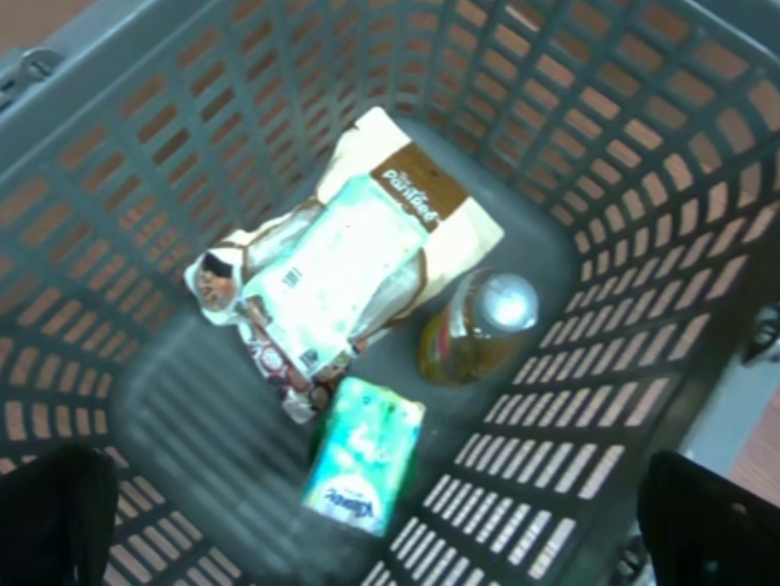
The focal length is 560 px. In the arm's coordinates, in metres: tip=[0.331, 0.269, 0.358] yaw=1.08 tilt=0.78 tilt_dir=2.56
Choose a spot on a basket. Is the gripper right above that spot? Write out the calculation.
Basket: at (656, 109)
Going straight down, the gripper lands at: (332, 466)
Error right in the picture ≈ 0.186 m
Error up in the picture ≈ 0.201 m
Picture right, in the arm's axes = (cos(yaw), sin(yaw)) = (cos(1.08), sin(1.08)) = (0.471, 0.882)
Picture up, in the arm's axes = (-sin(yaw), cos(yaw)) = (-0.882, 0.471)
Move = error right · picture right + error up · picture up = 0.186 · (0.471, 0.882) + 0.201 · (-0.882, 0.471) = (-0.090, 0.259) m
Target = tip + move = (0.331, 0.269) + (-0.090, 0.259) = (0.241, 0.528) m
Length of the move = √((-0.090)² + 0.259²) = 0.274 m
Lined up (within 0.02 m)? 0.274 ≥ 0.02, so no
